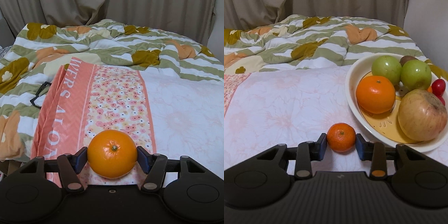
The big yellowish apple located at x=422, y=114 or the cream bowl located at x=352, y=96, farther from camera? cream bowl
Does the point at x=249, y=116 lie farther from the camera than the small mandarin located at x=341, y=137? yes
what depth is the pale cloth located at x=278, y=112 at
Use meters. 0.200
